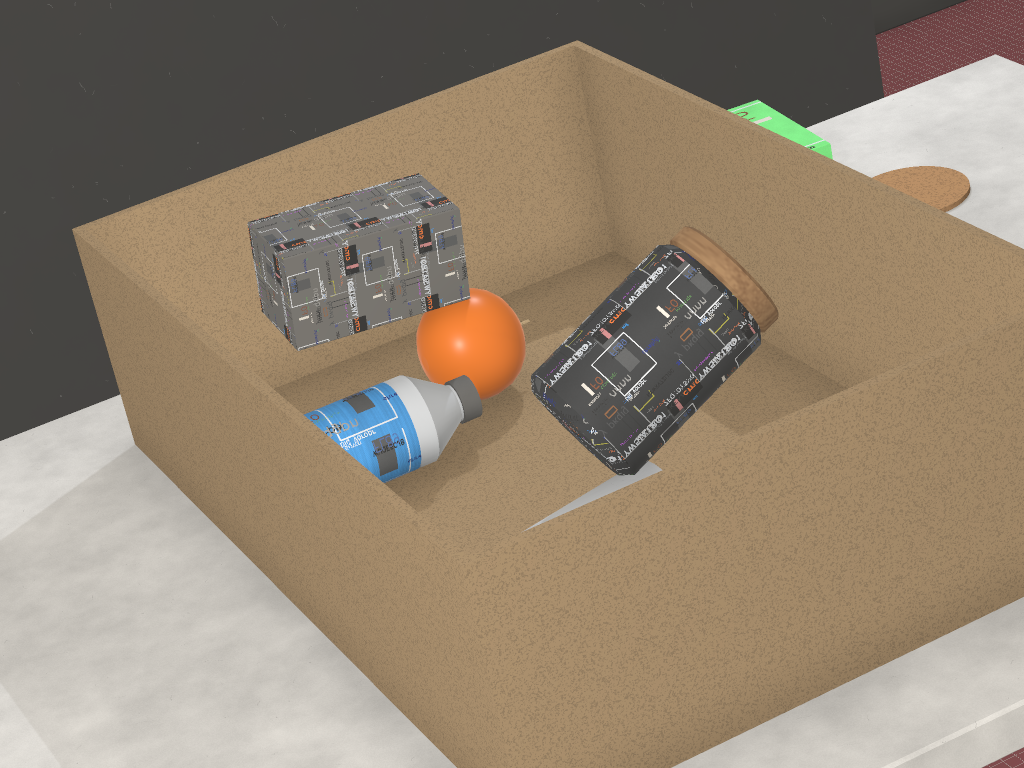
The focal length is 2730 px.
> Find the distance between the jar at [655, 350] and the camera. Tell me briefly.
I'd estimate 1.54 meters.
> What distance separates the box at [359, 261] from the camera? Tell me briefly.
Looks like 1.80 meters.
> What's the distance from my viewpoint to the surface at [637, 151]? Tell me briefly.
Maybe 1.96 meters.
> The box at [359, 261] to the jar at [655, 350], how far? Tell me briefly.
Best guess: 0.33 meters.
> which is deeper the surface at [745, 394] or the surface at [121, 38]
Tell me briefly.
The more distant is the surface at [121, 38].
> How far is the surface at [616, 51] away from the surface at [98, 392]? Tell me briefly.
roughly 0.53 meters
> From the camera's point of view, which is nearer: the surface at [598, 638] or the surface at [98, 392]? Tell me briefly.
The surface at [598, 638].
